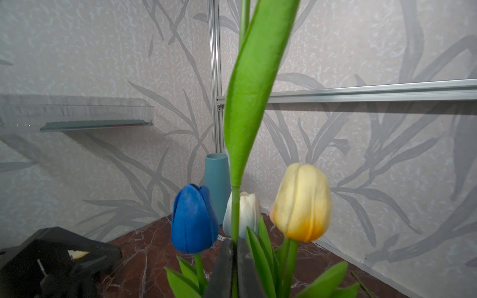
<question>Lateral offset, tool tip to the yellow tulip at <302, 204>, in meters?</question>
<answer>0.039 to the right</answer>
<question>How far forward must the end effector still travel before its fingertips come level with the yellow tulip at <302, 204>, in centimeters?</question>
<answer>1.0</answer>
